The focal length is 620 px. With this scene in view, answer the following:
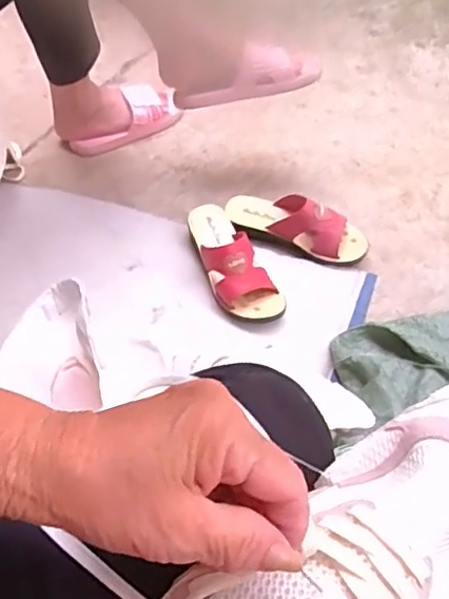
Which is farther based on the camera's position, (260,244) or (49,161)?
(49,161)

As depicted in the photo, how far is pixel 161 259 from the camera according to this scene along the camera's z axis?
0.974 metres

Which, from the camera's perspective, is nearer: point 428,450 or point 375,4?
point 428,450

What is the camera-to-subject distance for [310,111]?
1.178m

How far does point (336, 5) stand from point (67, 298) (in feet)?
3.812

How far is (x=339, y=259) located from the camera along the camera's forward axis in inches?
37.72

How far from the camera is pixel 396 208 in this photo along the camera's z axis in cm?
104.3

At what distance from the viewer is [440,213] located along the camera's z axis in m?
1.032

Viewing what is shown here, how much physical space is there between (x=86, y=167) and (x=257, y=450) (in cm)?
97.3

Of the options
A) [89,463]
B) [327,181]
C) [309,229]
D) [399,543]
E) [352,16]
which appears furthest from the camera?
[352,16]

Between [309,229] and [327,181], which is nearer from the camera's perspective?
[309,229]

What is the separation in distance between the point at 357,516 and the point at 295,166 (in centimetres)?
89.0

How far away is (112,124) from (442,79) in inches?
25.87

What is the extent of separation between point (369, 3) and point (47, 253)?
3.089 ft

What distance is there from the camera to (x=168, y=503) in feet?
0.713

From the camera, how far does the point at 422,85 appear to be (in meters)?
1.236

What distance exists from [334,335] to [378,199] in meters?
0.295

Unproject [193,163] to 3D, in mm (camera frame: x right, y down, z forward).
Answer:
(-57, -247, 1137)

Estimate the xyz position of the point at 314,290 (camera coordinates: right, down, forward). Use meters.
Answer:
(0.136, -0.013, 0.941)

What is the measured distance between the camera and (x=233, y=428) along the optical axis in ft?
0.749

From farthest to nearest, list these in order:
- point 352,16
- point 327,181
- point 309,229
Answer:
point 352,16, point 327,181, point 309,229

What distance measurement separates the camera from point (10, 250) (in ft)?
3.291

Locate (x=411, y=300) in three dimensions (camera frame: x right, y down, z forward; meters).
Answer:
(0.280, 0.001, 0.933)
